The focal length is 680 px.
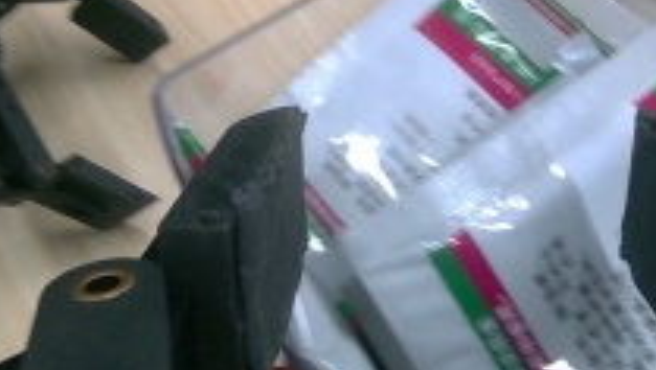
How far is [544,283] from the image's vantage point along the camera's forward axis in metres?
0.10

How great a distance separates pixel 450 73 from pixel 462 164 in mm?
55

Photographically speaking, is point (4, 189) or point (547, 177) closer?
point (547, 177)

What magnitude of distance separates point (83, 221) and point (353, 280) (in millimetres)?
189

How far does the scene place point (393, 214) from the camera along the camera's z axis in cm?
10.2

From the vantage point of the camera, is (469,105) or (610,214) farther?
(469,105)

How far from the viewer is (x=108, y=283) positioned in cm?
7.0

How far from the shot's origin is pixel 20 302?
0.26 metres

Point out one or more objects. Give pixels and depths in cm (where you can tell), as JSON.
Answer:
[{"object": "clear tray", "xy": [211, 70]}, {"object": "sachets", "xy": [494, 205], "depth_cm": 10.4}]

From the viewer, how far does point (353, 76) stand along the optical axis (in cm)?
15.9

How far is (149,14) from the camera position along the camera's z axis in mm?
327

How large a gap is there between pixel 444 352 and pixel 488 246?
0.02 metres

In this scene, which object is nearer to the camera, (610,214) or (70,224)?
(610,214)

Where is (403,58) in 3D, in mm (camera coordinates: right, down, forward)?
(18, -30, 159)

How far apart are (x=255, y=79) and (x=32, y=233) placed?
0.524ft

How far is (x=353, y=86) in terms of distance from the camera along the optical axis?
159 mm

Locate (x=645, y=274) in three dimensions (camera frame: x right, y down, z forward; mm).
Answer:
(49, 14, 103)

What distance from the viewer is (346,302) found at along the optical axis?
0.10m
